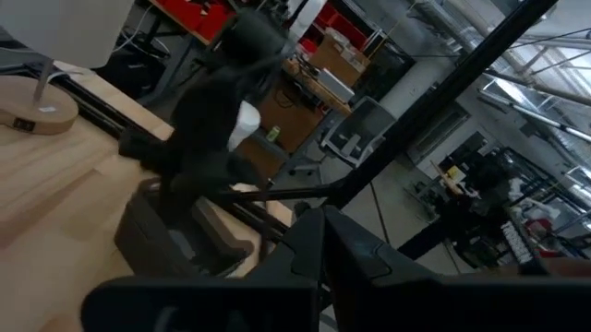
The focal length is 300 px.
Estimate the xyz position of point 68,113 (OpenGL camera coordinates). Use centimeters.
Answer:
(-47.3, 11.4, -61.1)

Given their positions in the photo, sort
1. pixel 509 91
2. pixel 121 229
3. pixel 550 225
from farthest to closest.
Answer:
pixel 509 91 > pixel 550 225 > pixel 121 229

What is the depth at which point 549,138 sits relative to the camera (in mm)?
4900

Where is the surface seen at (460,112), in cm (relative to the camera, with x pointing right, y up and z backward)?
(298.5, 104.5, -545.1)

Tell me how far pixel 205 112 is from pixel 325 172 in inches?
124.49

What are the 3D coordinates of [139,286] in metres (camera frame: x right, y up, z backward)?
(-0.017, -0.013, -0.033)

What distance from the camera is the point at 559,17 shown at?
353.7 centimetres

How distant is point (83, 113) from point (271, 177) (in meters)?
1.936

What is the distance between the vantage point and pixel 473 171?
17.488ft

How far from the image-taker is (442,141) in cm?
561.8

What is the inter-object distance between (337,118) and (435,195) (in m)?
3.488

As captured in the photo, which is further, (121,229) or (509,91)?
(509,91)

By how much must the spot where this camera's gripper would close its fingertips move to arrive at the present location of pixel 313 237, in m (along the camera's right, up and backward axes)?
(-0.006, 0.001, 0.032)

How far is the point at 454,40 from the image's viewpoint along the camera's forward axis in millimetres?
4759

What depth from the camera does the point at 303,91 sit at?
8.161 ft

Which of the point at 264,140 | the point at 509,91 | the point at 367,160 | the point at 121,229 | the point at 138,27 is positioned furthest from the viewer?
the point at 509,91

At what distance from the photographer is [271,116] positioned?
2.385m

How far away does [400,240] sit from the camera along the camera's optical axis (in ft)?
12.211

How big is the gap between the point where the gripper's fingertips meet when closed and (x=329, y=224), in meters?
0.020

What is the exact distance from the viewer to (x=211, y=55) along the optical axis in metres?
0.325

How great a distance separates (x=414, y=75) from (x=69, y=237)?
5383 mm

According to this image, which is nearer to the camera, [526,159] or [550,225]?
[550,225]

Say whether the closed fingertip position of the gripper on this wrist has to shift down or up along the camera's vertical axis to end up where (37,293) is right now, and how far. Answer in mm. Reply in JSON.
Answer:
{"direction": "down", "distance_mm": 146}

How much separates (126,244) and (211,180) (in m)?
0.254

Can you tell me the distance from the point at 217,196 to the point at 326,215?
69.4 centimetres

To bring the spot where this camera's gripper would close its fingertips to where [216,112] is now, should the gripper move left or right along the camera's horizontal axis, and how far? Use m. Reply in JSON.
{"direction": "left", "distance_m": 0.092}

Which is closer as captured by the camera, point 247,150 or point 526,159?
point 247,150
